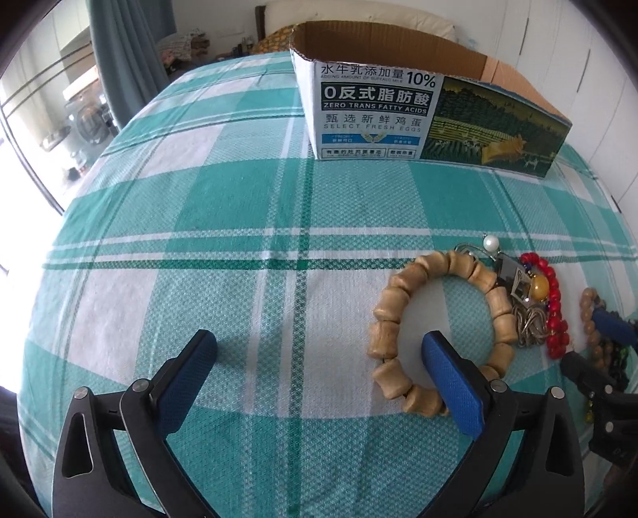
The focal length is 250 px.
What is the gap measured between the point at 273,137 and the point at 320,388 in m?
0.20

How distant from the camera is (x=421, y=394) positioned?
89mm

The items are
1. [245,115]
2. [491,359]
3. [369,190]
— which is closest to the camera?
[491,359]

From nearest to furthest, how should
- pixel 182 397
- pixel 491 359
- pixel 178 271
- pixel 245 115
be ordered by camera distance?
pixel 182 397, pixel 491 359, pixel 178 271, pixel 245 115

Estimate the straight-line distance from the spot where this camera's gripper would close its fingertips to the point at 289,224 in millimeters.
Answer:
63

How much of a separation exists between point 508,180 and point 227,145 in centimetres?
26.9

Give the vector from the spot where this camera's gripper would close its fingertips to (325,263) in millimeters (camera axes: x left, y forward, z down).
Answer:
(-5, 2, -35)

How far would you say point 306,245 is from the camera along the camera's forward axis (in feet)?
0.46

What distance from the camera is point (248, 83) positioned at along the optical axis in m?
0.29

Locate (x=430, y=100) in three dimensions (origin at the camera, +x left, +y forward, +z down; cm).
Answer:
(-7.8, 12.9, -11.3)

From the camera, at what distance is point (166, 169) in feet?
0.60

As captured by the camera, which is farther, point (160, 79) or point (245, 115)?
point (160, 79)

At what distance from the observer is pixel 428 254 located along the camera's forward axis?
13.5 cm

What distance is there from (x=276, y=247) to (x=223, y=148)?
12.5 cm

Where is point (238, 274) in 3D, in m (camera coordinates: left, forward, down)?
(0.043, 0.130, 0.006)

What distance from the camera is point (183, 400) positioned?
7.2cm

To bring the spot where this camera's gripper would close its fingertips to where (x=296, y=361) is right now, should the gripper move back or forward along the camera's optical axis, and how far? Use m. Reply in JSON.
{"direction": "back", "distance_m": 0.023}

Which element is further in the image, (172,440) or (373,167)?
(373,167)

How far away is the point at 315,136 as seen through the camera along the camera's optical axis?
0.16 m

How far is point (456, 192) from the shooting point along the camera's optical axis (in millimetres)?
163

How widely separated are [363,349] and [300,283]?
0.05m

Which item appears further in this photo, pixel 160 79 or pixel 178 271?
pixel 160 79

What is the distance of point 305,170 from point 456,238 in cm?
11.6

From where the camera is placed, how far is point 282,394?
0.10 m

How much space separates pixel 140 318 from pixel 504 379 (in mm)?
210

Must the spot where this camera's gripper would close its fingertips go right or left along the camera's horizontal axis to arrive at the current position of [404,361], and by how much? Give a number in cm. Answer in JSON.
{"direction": "right", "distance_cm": 4.2}

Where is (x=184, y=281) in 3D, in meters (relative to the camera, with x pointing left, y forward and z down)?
(0.076, 0.128, 0.010)
